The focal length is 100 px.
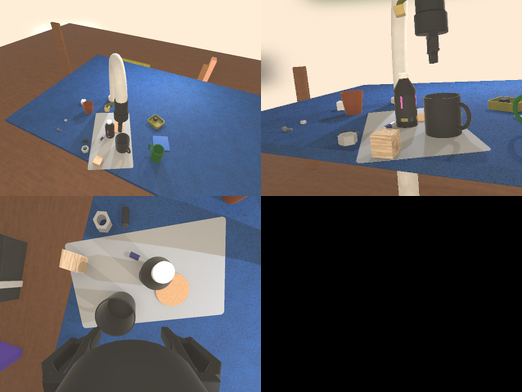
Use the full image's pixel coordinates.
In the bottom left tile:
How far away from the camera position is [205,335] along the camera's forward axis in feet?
0.965

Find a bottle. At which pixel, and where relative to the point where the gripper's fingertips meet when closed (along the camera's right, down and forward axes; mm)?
(158,273), offset (38, -78, 7)

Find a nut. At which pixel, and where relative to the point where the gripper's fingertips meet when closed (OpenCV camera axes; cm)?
(100, 217), offset (-7.7, -24.4, 12.1)

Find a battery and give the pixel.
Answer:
(137,257)

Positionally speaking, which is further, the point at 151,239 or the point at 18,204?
the point at 18,204

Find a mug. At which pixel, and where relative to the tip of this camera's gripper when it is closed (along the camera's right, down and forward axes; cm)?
(116, 314), offset (-4.3, 1.2, 16.7)

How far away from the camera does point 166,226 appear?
0.251m

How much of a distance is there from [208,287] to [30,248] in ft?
6.028

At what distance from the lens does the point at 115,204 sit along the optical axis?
25.0 cm

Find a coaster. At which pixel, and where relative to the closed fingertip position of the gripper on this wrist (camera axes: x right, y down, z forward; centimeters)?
[174,291], offset (12.3, -5.6, 14.6)

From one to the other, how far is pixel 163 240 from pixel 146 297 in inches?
6.26

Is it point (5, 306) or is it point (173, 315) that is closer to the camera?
point (173, 315)

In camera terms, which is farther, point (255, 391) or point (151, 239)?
point (255, 391)

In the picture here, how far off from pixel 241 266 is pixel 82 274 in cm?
43.7

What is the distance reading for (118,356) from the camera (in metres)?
0.039

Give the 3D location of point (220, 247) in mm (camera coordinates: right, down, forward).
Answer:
(234, -121, 252)

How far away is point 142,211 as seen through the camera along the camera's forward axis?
249 mm

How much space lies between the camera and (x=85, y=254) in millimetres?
274

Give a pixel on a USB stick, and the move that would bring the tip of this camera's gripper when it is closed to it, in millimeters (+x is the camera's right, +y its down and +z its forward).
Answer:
(125, 217), offset (-12, -243, 117)

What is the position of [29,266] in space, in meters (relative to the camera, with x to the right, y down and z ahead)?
(-1.303, -0.355, 1.252)

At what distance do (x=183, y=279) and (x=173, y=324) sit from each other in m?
0.134

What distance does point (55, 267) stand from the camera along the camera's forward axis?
1.236 meters

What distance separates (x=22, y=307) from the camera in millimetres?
1354
